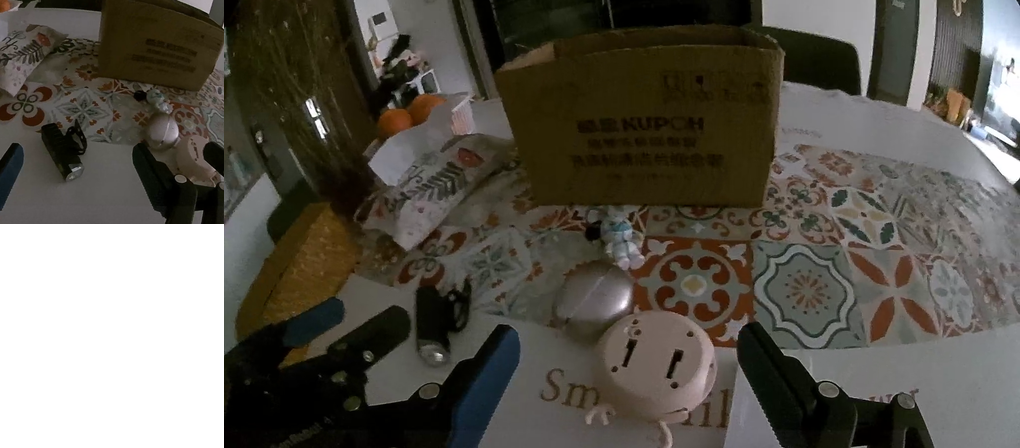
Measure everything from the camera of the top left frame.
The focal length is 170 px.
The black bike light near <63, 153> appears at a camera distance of 172 mm.
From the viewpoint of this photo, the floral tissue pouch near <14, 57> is 223 mm away.
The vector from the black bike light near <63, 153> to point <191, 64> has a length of 268 mm.
